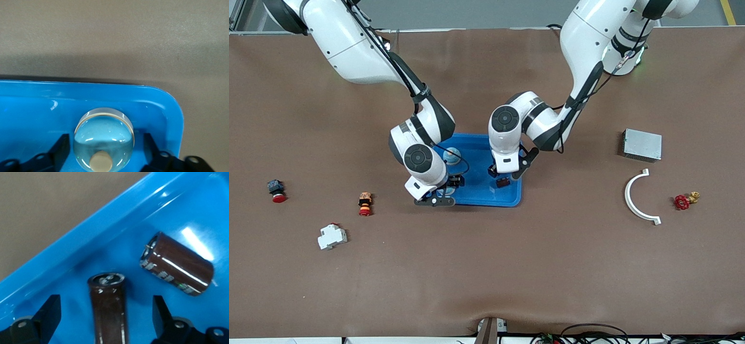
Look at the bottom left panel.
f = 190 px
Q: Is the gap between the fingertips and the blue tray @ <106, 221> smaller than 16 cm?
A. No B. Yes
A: B. Yes
